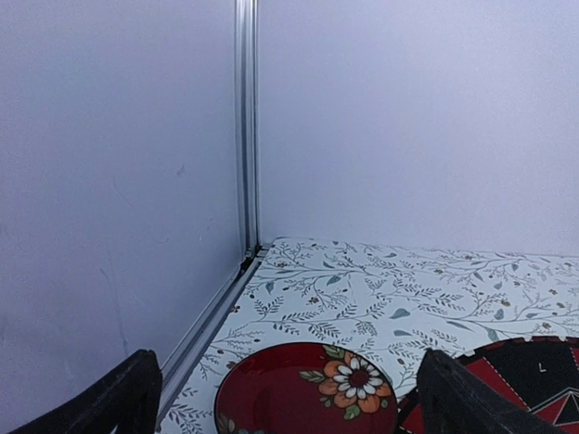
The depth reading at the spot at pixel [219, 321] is 0.38 meters.
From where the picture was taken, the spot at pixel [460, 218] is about 0.53 meters away.
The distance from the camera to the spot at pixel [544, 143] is 0.44 meters.
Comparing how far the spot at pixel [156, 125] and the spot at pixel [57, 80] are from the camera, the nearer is the spot at pixel [57, 80].
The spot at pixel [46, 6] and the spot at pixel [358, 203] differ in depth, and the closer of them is the spot at pixel [46, 6].
